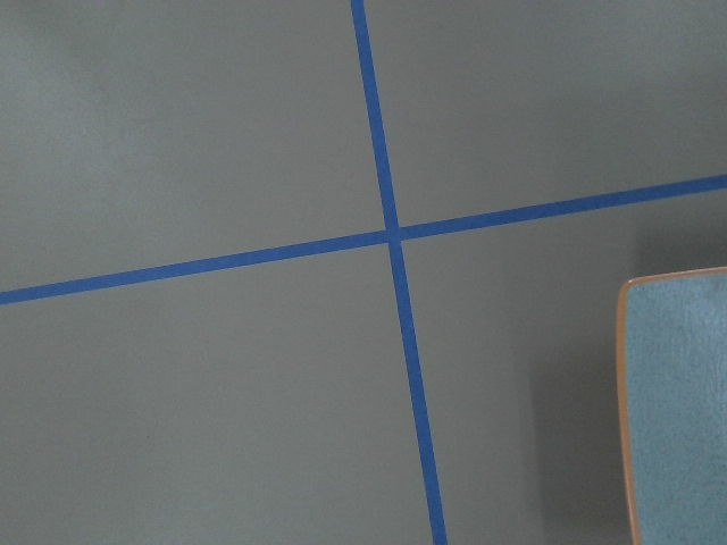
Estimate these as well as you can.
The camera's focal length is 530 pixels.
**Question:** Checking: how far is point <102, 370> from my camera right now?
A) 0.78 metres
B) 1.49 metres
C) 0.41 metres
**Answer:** C

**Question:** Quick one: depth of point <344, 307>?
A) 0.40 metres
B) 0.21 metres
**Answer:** A

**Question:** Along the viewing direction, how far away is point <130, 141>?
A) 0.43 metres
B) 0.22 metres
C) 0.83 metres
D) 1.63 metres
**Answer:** A

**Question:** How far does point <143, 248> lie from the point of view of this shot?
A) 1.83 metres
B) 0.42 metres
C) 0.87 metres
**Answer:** B

